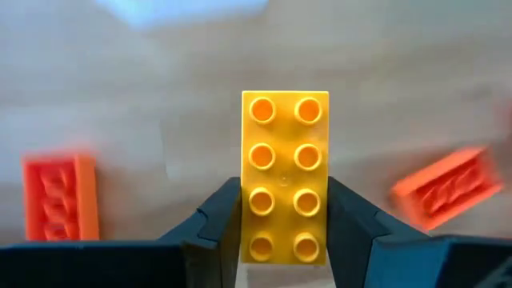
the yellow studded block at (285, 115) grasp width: 0.030 m
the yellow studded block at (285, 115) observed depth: 0.090 m
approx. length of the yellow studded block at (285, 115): 0.059 m
